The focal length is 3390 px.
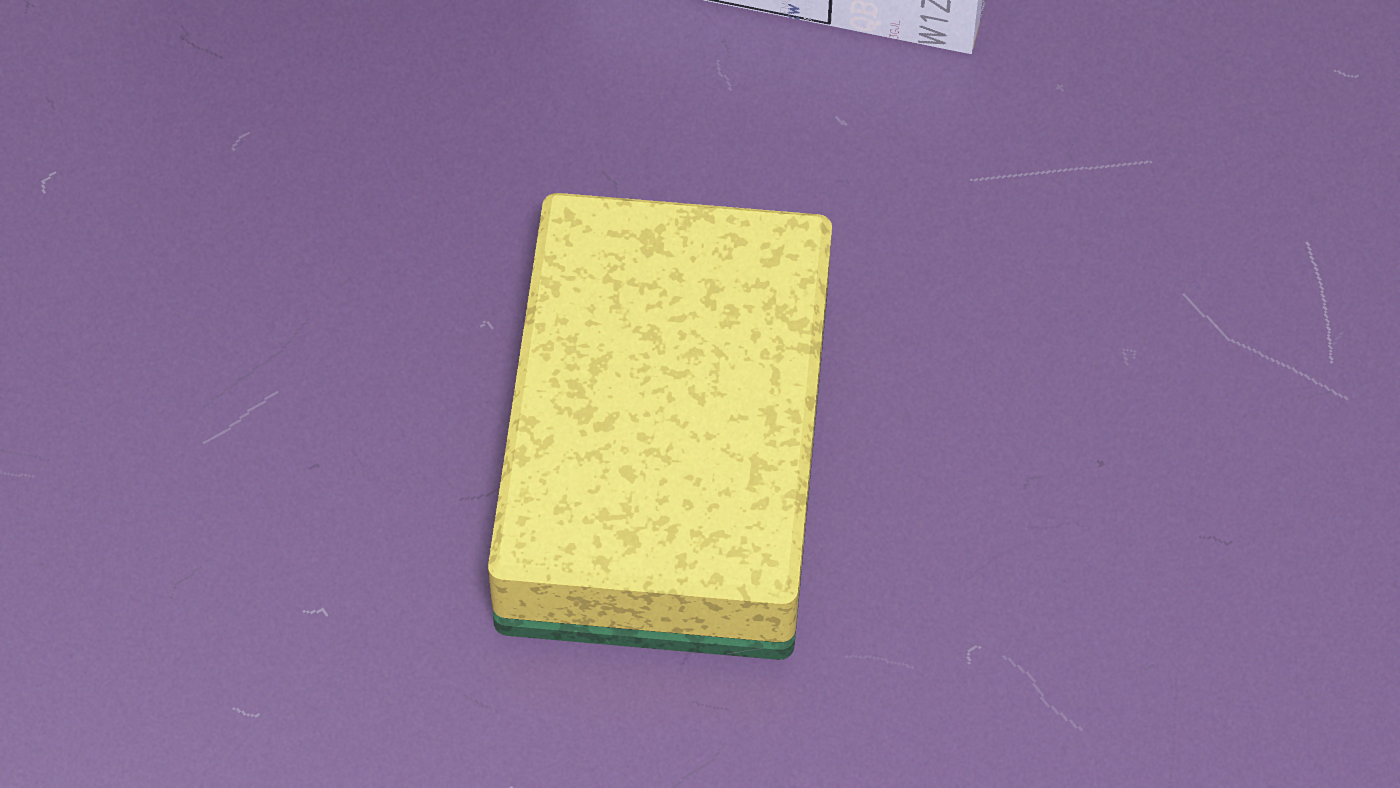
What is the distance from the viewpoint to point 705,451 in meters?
0.636

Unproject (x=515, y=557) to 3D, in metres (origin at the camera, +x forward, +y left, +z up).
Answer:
(0.623, 0.034, -0.030)

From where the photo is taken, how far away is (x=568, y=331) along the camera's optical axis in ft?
2.133

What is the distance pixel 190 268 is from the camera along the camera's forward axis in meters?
0.688

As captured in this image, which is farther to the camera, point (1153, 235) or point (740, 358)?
point (1153, 235)

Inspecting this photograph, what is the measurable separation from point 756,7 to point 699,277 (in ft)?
0.293

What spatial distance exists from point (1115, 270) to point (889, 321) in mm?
48

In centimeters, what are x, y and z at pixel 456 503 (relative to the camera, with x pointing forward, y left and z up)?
(65.8, 4.7, -2.1)

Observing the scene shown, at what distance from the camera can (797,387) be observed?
644 mm

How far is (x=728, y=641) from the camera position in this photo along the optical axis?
2.086ft

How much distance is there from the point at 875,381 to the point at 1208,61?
0.109 m

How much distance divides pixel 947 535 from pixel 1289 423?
2.88 inches

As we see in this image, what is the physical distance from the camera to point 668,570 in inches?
24.49

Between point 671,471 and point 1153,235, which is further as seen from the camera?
point 1153,235

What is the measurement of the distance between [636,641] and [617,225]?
0.275ft

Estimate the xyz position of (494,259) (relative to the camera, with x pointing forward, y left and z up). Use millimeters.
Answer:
(689, 42, 27)

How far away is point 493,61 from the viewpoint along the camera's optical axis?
2.352 feet

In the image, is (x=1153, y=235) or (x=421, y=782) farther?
(x=1153, y=235)

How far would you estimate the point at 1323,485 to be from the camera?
66.1cm

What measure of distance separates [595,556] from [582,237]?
72mm

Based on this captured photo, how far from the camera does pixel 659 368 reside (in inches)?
25.42
